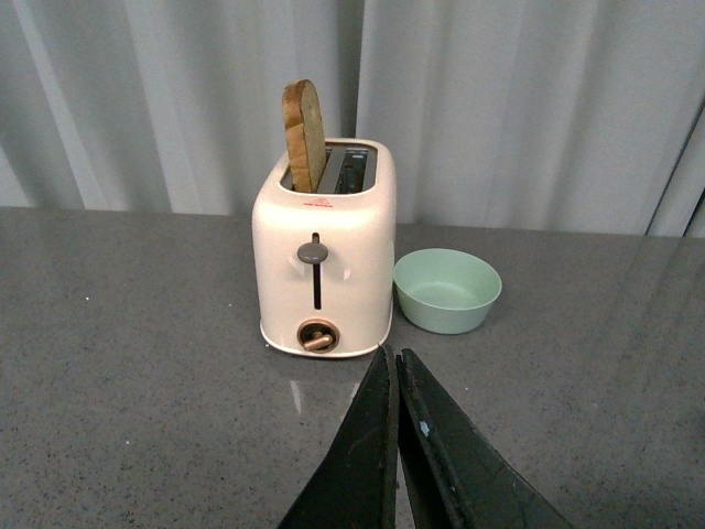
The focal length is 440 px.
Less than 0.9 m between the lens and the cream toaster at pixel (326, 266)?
Yes
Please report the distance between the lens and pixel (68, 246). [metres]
Approximately 0.637 m
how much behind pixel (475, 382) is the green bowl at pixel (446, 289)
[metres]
Approximately 0.129 m
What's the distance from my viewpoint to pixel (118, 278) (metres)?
Approximately 0.564 m
